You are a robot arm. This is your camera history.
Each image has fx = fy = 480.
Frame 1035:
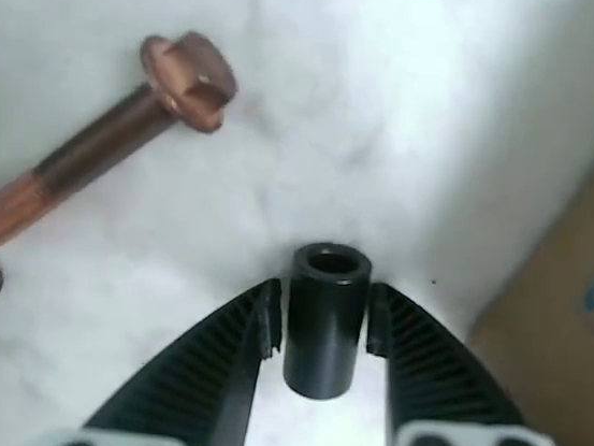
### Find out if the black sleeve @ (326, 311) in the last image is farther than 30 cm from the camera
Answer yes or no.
No.

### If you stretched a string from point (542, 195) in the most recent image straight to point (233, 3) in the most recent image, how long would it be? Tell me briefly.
Straight line: 10.2 cm.

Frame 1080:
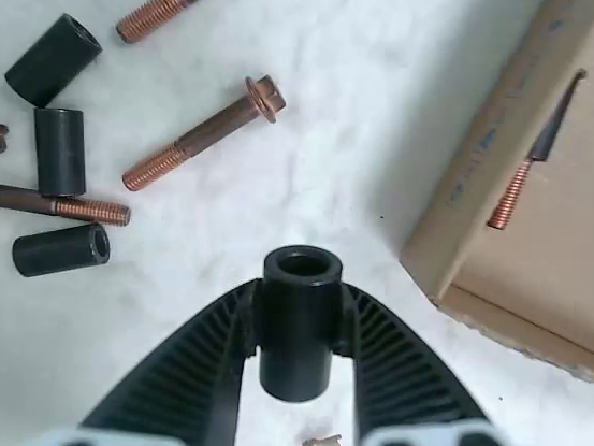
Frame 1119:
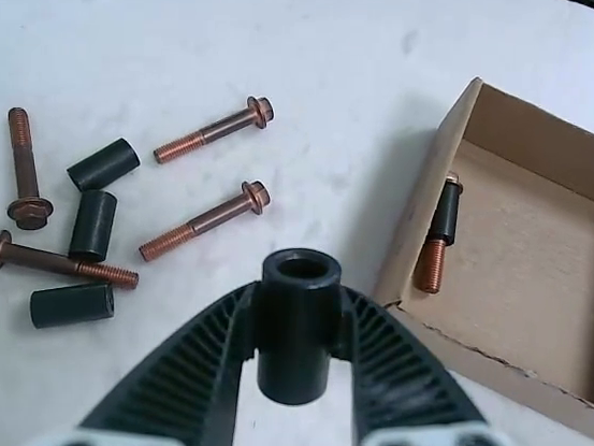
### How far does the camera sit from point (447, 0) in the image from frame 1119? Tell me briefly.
It's 42.6 cm away.

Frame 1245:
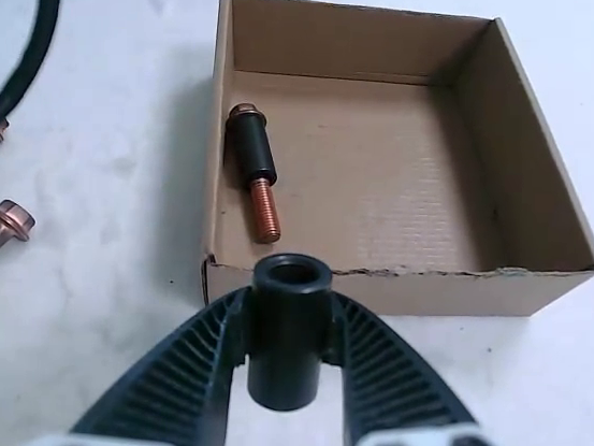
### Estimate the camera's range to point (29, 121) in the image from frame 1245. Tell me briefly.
Close to 26.5 cm.

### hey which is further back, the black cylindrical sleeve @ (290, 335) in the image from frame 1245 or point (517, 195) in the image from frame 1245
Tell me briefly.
Point (517, 195) in the image from frame 1245, by depth.

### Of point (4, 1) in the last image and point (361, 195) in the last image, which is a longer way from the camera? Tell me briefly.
Point (4, 1) in the last image, by depth.

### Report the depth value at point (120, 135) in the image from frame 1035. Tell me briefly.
The depth is 13.5 cm.

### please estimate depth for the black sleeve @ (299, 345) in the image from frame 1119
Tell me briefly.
12.6 cm from the camera.

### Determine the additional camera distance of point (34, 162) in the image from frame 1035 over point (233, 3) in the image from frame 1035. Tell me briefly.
About 2.4 cm.

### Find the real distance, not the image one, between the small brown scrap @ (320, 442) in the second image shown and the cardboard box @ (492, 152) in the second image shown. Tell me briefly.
I'd say 15.2 cm.

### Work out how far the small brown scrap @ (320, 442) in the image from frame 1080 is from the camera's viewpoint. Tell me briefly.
The depth is 22.9 cm.

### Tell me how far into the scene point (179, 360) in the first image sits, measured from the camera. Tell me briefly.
About 10.4 cm from the camera.

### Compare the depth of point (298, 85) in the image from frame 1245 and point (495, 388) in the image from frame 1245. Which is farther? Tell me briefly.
Point (298, 85) in the image from frame 1245 is the more distant one.

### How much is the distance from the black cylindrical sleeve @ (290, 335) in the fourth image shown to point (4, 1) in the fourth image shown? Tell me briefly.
Straight line: 33.3 cm.

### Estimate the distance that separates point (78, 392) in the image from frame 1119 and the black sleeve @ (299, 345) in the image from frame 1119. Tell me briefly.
Around 15.2 cm, point to point.

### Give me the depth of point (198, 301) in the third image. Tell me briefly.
It's about 25.7 cm away.

